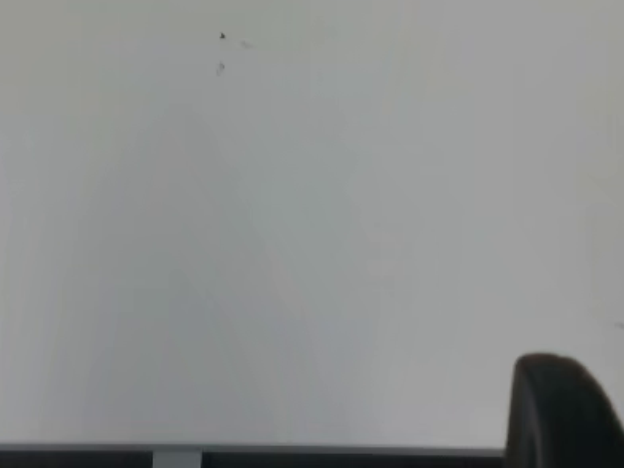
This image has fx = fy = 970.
I'm trying to figure out if point [349, 417] or point [510, 5] is closer to the camera. Which?
Point [349, 417] is the nearer one.

What's the depth to point [222, 89]?
I'd estimate 21.6 inches.

What is the distance between the camera and point [432, 392]?
The camera is 19.0 inches from point [432, 392].

What's the distance to point [152, 448] from the camera position?
It's roughly 18.8 inches from the lens.

Find the distance between point [432, 392] and point [222, 89].
~8.1 inches

Need depth of point [492, 142] from the camera.
21.1 inches.

